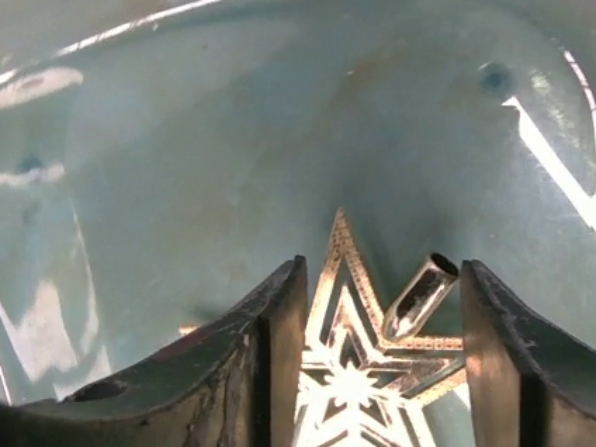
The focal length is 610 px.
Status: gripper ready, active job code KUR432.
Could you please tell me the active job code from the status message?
The active job code is KUR432.

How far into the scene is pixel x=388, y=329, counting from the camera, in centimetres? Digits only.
16.7

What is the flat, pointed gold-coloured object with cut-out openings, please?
A star-shaped ornament.

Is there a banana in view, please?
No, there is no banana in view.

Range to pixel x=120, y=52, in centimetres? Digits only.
16.6

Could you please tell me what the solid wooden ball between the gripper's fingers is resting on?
There is no wooden ball there; the object between the fingers is a shiny metallic tube.

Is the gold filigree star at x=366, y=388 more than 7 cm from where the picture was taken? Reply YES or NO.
YES

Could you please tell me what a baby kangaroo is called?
A joey.

